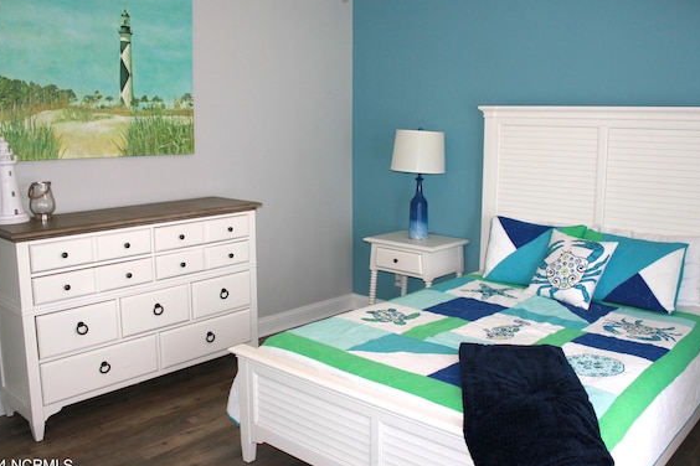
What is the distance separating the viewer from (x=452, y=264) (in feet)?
14.0

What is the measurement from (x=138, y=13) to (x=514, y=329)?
2.48 m

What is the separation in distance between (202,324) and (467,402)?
1.87 metres

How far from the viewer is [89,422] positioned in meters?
3.24

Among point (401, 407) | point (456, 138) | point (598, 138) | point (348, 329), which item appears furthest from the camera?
point (456, 138)

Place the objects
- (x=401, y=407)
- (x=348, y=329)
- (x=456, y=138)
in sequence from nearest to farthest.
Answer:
1. (x=401, y=407)
2. (x=348, y=329)
3. (x=456, y=138)

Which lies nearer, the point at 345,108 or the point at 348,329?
the point at 348,329

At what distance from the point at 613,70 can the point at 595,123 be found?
29 centimetres

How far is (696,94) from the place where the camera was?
3322 millimetres

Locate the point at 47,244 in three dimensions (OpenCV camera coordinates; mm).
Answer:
(-1312, 51, 2979)

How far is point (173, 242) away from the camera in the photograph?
3.45 metres

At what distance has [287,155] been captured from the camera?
448cm

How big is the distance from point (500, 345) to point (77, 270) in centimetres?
189

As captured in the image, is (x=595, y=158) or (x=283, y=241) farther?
(x=283, y=241)

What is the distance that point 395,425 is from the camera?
2305 mm

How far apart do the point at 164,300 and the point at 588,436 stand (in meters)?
2.20

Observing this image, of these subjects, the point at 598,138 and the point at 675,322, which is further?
the point at 598,138

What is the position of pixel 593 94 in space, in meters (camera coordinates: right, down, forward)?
(1.32, -0.75, 3.67)

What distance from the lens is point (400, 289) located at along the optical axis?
4.74 m

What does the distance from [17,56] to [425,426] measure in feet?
8.12

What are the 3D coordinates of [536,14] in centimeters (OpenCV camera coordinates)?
(106, -124, 383)

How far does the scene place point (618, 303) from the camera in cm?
326

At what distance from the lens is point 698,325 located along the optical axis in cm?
300
